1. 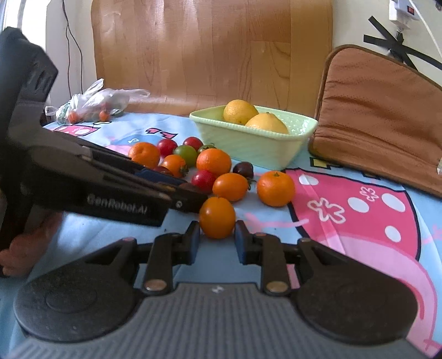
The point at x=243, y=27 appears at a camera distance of 14.1 inches.
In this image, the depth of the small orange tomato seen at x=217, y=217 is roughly 5.6 inches.
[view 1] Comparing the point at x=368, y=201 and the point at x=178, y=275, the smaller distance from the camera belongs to the point at x=178, y=275.
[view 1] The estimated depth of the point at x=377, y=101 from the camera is 12.2 inches.
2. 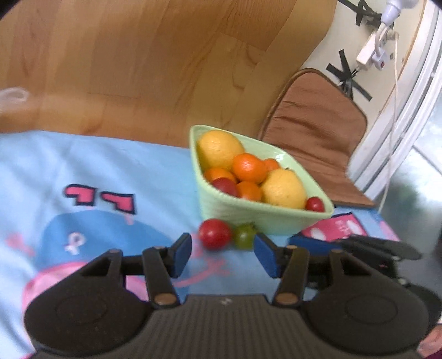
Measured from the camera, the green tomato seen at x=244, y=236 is 7.4 inches away.
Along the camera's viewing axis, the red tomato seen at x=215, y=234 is 6.8 inches out.
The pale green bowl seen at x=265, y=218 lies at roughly 7.6 inches from the camera.
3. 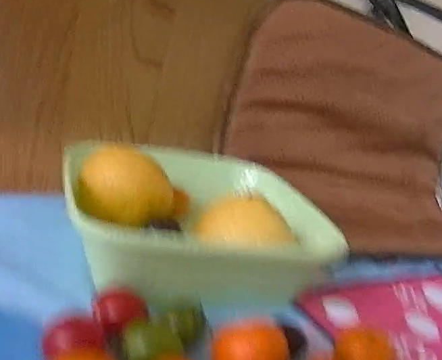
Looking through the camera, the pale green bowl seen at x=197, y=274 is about 10.8 inches away.
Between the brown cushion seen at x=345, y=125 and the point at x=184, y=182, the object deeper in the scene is the brown cushion seen at x=345, y=125.
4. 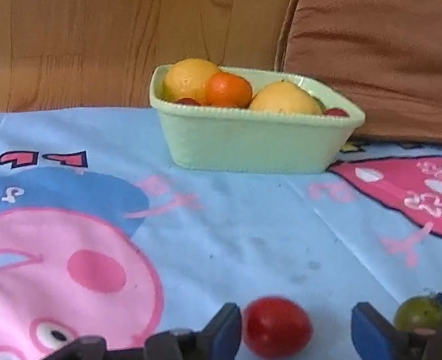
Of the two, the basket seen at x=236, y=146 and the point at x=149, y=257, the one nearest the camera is the point at x=149, y=257.
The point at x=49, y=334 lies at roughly 6.4 inches from the camera.
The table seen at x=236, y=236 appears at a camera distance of 9.7 inches.
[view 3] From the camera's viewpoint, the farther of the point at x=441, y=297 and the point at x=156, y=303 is the point at x=441, y=297.
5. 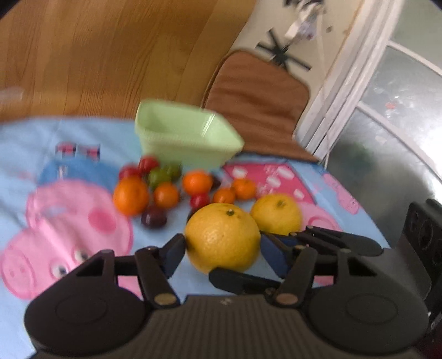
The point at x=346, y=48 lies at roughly 20.1 inches from the camera.
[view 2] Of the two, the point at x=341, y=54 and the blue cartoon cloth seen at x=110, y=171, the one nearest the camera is the blue cartoon cloth seen at x=110, y=171.
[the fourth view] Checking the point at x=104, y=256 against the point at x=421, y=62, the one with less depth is the point at x=104, y=256.
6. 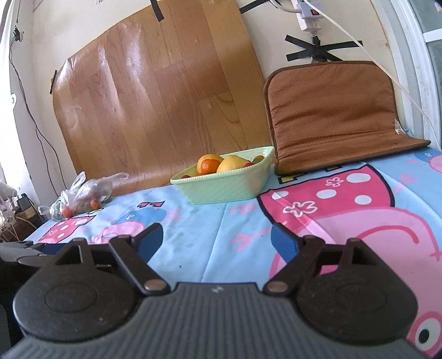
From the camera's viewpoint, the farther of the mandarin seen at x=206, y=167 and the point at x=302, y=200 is the mandarin seen at x=206, y=167.
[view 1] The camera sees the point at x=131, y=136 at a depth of 14.3 inches.
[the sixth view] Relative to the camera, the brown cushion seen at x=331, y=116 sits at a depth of 17.0 inches.
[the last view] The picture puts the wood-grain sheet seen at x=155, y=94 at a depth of 20.2 inches.
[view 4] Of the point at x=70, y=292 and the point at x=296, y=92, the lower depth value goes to the point at x=70, y=292.
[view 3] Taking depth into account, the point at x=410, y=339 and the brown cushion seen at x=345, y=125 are 11.8 inches apart.
